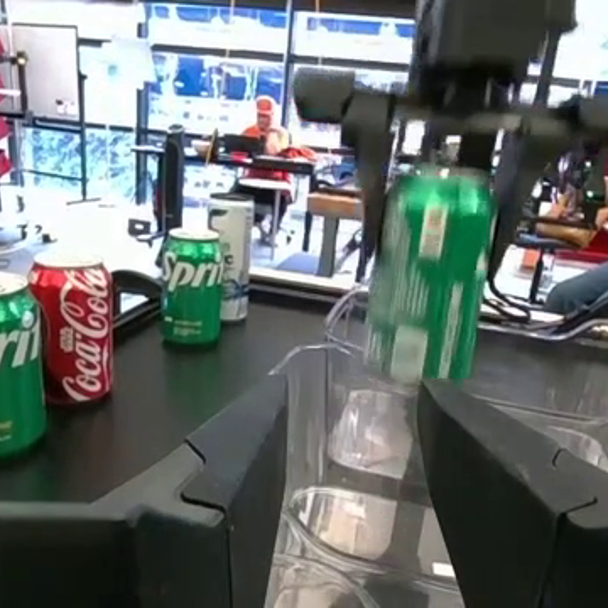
- If the camera were focused on the silver can located at x=230, y=210, would switching to the red can located at x=70, y=276 mean focusing farther away?
- No.
- If this photo were rotated 90 degrees clockwise, would the red can located at x=70, y=276 end up below or above the green soda can located at x=426, y=293?
- Above.
- To line the silver can located at x=230, y=210 up vertically with the green soda can located at x=426, y=293 in the picture, must the silver can located at x=230, y=210 slide to the left?
- No.
- Compared with the spot now at the image centre, does the red can located at x=70, y=276 slip out of the picture earlier or later when the camera turns left?
- Later.
